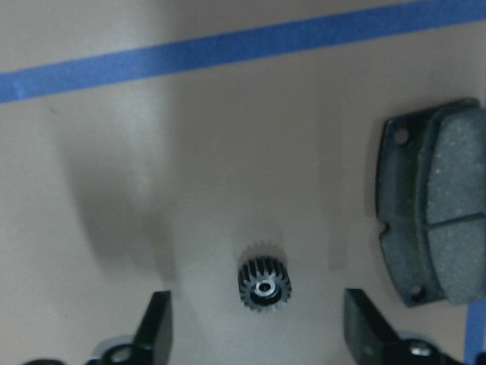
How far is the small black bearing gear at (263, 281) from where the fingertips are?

Something like 13 millimetres.

